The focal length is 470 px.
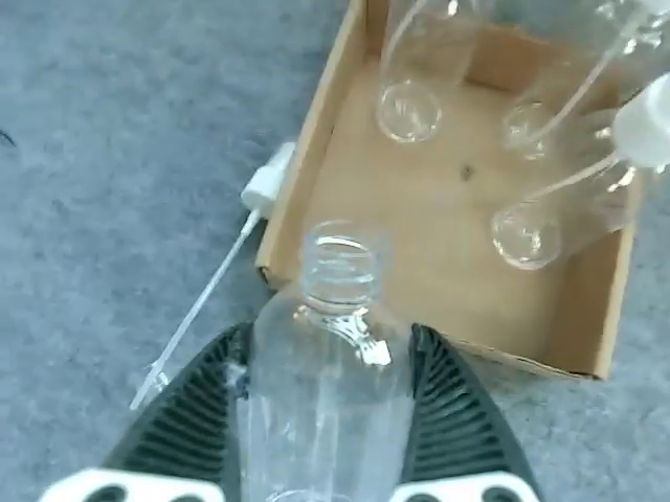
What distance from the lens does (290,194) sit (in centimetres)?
20.7

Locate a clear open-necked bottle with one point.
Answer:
(332, 314)

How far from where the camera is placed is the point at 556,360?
0.731 feet

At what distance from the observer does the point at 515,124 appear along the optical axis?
0.265 meters

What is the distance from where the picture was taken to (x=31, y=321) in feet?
0.756

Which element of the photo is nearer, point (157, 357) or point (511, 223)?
point (157, 357)

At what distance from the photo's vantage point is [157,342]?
0.230 metres

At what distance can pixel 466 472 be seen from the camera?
0.264ft

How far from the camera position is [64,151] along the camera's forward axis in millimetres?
254

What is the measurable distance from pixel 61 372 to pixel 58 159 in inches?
4.39

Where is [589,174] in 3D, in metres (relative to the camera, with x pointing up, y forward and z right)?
(0.029, 0.179, 0.092)

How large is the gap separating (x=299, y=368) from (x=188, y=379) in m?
0.027

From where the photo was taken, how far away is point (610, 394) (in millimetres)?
232

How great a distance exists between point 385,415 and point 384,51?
0.171m

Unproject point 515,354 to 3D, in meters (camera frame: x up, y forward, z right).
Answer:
(-0.051, 0.234, 0.083)

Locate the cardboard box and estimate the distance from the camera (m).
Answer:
(319, 136), 0.231 m

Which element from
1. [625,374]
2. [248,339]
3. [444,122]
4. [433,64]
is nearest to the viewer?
[248,339]

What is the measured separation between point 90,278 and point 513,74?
0.246m

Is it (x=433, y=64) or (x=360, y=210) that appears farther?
(x=360, y=210)
